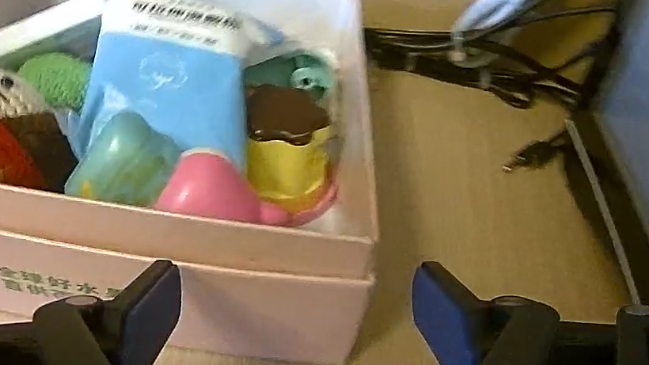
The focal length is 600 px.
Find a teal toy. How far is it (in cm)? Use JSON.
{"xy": [120, 157], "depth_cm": 19.2}
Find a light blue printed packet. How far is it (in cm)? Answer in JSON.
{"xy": [166, 81], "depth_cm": 22.1}
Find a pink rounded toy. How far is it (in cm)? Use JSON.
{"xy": [206, 188], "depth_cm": 18.6}
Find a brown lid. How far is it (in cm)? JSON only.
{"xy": [286, 131], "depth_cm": 23.5}
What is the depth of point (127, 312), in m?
0.101
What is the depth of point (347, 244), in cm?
17.2
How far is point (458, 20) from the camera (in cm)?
36.8
